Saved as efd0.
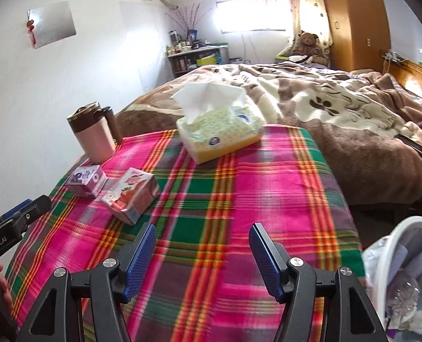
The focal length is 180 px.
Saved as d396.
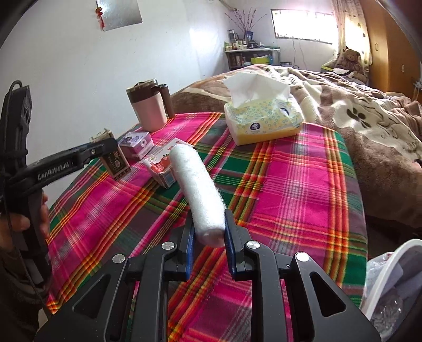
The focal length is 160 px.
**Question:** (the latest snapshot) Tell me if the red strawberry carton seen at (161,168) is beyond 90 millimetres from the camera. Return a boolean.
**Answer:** True

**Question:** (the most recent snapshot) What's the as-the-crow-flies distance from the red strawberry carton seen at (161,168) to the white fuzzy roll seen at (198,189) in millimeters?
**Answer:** 128

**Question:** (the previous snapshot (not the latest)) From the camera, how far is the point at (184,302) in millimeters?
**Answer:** 137

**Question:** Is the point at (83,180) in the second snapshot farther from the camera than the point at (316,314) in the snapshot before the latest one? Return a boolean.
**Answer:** True

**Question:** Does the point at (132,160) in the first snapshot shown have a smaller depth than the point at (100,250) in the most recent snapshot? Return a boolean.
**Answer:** False

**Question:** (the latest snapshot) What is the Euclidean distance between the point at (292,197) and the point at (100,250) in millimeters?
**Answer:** 265

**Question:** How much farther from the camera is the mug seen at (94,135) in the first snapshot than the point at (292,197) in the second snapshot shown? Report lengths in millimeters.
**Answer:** 153

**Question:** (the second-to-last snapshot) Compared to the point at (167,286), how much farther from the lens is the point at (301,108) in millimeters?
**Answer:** 382

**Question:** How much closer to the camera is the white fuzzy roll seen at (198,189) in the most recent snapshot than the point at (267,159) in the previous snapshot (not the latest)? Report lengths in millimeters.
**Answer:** 168

